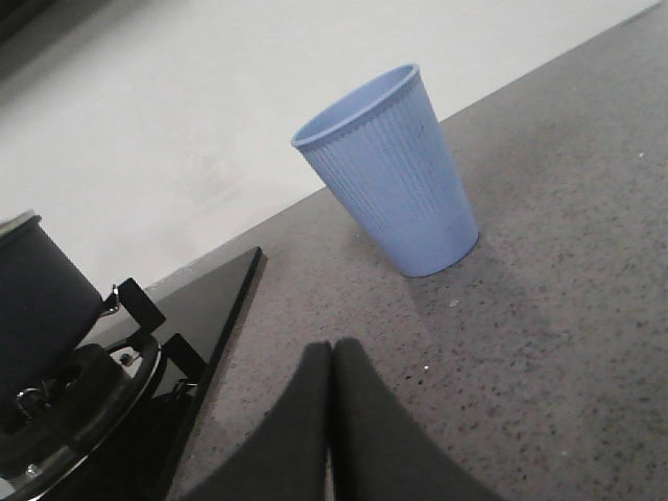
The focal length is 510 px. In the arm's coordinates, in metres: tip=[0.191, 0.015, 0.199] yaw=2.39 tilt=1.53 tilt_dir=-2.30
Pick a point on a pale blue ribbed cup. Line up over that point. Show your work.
Pale blue ribbed cup: pixel (391, 172)
Where the gripper would land: below the picture
Error right in the picture ≈ 0.025 m
Error up in the picture ≈ 0.165 m
Picture right, in the arm's axes = (cos(yaw), sin(yaw)) = (cos(2.39), sin(2.39)) = (-0.731, 0.683)
Picture up, in the arm's axes = (-sin(yaw), cos(yaw)) = (-0.683, -0.731)
Move = error right × picture right + error up × picture up = 0.025 × (-0.731, 0.683) + 0.165 × (-0.683, -0.731) = (-0.131, -0.104) m
Goal = tip + move = (0.191, 0.015) + (-0.131, -0.104) = (0.060, -0.089) m
Distance to move = √((-0.131)² + (-0.104)²) = 0.167 m
Lined up already (within 0.02 m)? 0.167 ≥ 0.02, so no
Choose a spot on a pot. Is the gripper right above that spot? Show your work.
Pot: pixel (37, 303)
Where the gripper would land: below the picture
Error right in the picture ≈ -0.219 m
Error up in the picture ≈ 0.199 m
Picture right, in the arm's axes = (cos(yaw), sin(yaw)) = (cos(2.39), sin(2.39)) = (-0.731, 0.683)
Picture up, in the arm's axes = (-sin(yaw), cos(yaw)) = (-0.683, -0.731)
Move = error right × picture right + error up × picture up = -0.219 × (-0.731, 0.683) + 0.199 × (-0.683, -0.731) = (0.024, -0.295) m
Goal = tip + move = (0.191, 0.015) + (0.024, -0.295) = (0.215, -0.280) m
Distance to move = √(0.024² + (-0.295)²) = 0.296 m
Lined up (within 0.02 m)? 0.296 ≥ 0.02, so no
